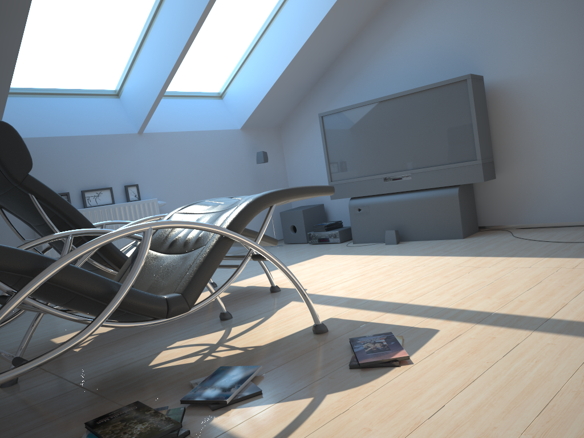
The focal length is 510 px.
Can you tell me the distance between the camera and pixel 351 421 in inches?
59.7

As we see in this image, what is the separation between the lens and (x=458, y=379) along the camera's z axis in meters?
1.69

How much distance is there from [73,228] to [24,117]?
254cm

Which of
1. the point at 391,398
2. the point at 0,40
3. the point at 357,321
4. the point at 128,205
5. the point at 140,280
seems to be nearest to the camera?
the point at 391,398

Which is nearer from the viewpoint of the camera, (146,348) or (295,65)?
(146,348)

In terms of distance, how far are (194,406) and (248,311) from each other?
131 centimetres

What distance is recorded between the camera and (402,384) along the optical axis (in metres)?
1.72

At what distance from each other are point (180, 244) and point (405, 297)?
4.27 ft

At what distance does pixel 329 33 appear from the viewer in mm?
5379

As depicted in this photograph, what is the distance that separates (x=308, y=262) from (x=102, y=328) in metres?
1.99

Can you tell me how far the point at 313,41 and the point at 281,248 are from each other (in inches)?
92.4

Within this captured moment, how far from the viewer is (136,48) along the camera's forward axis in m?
5.02

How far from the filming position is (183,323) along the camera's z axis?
10.0 ft

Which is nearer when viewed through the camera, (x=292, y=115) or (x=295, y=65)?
(x=295, y=65)

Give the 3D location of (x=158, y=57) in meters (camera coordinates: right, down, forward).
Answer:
(-1.26, -1.53, 4.80)

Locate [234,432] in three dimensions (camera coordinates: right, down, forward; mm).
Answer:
(-178, 657, 1557)

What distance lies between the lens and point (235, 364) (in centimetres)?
218

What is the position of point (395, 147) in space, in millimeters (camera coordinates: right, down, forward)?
(1020, -700, 4986)

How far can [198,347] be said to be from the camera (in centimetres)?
252

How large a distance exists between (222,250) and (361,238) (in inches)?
133

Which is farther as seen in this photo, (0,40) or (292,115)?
(292,115)

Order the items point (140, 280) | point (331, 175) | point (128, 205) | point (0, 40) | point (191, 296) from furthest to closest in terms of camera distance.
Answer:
point (331, 175), point (128, 205), point (0, 40), point (140, 280), point (191, 296)

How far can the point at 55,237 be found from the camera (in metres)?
2.34
